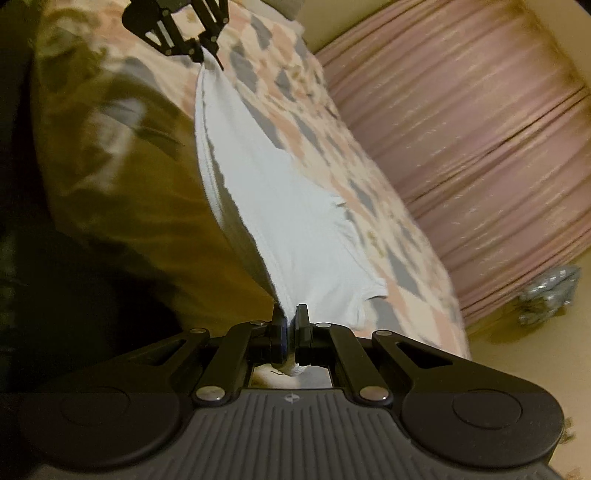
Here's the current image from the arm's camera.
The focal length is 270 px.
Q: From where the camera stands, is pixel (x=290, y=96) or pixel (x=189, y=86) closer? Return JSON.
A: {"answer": "pixel (x=189, y=86)"}
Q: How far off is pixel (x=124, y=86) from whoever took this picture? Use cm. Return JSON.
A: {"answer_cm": 26.1}
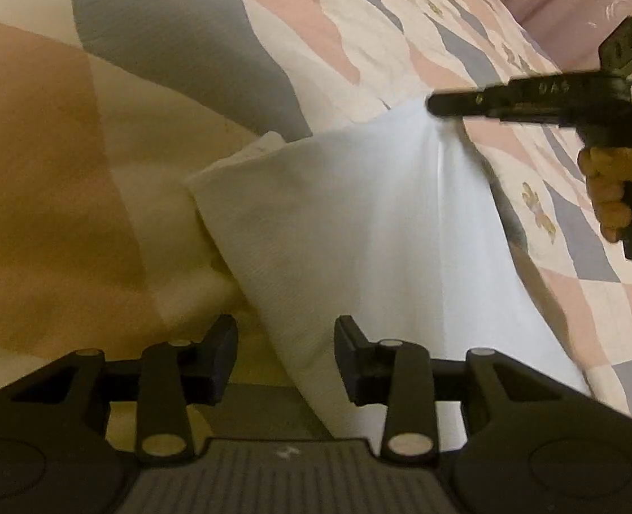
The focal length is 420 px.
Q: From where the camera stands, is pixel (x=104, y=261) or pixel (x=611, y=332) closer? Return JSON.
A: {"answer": "pixel (x=104, y=261)"}
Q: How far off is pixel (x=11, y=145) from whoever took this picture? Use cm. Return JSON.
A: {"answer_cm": 11.5}
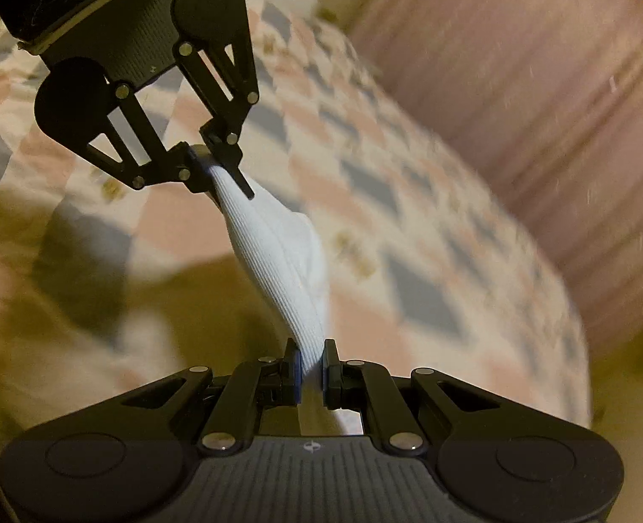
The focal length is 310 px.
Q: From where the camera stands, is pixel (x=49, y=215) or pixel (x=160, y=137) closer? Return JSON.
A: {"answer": "pixel (x=49, y=215)"}
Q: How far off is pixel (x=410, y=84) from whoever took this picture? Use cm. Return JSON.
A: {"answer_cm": 167.0}
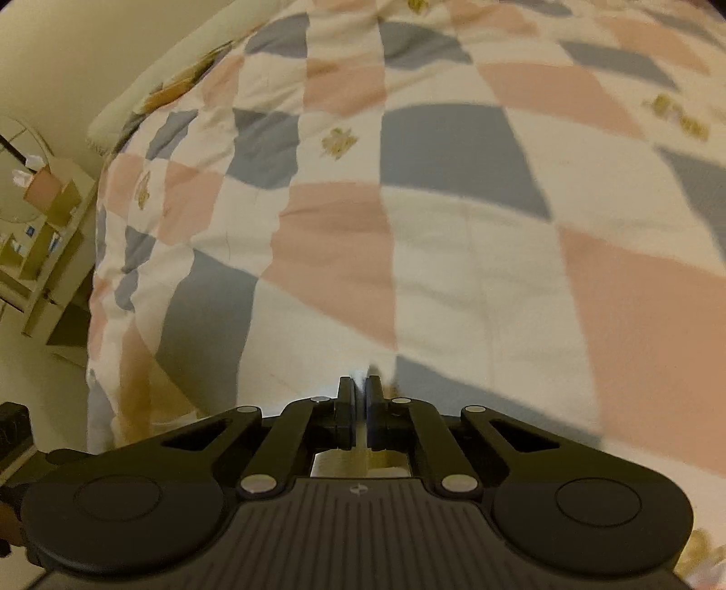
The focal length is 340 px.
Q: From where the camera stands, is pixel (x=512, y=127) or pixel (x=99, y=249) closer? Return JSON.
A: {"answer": "pixel (x=512, y=127)"}
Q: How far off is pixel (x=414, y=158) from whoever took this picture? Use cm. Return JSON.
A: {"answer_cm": 26.2}
